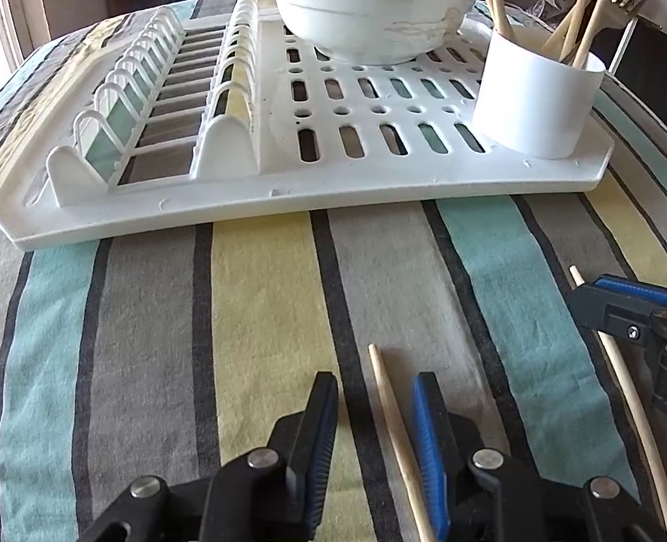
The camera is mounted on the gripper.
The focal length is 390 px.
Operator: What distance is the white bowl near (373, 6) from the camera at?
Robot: 7.6 inches
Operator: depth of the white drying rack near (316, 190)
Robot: 6.6 inches
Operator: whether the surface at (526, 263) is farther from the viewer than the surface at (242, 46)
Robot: nope
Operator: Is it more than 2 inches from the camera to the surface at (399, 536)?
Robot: yep
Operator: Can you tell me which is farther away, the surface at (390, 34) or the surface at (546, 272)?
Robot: the surface at (390, 34)
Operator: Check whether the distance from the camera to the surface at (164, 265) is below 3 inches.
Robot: nope
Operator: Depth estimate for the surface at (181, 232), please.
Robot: 6.5 inches
